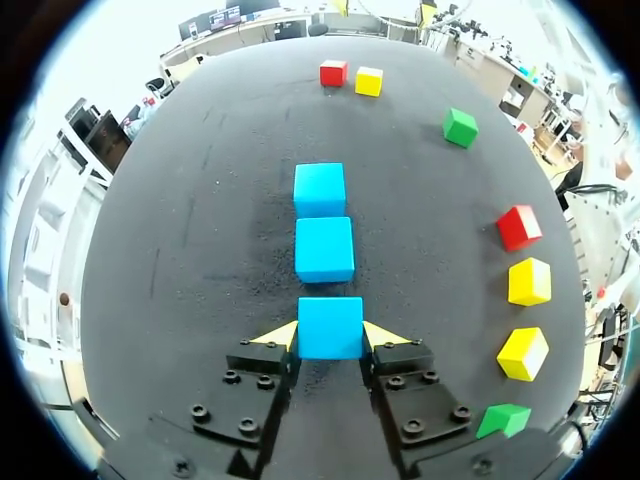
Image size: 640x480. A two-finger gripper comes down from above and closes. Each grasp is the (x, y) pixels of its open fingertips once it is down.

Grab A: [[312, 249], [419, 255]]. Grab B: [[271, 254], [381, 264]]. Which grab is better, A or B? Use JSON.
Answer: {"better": "B", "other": "finger_hits_object"}

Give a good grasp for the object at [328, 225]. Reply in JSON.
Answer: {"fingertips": [[284, 258], [366, 256]]}

